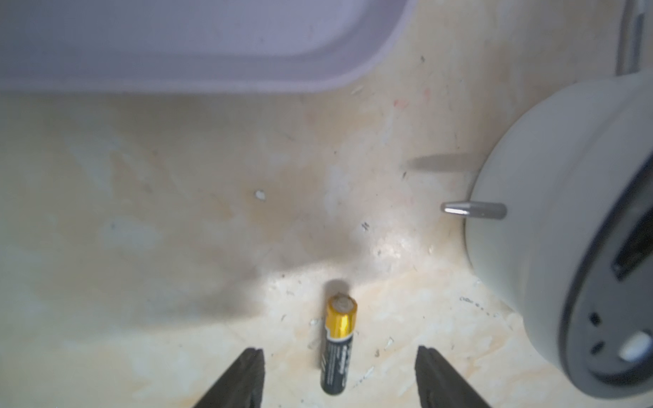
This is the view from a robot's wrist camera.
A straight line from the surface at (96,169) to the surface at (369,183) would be 91 millimetres long.
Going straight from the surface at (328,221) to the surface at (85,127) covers 80 millimetres.
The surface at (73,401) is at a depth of 100 millimetres.
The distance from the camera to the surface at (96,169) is 76 millimetres.
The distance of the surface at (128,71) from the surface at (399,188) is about 93 millimetres.
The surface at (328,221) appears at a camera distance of 98 millimetres.
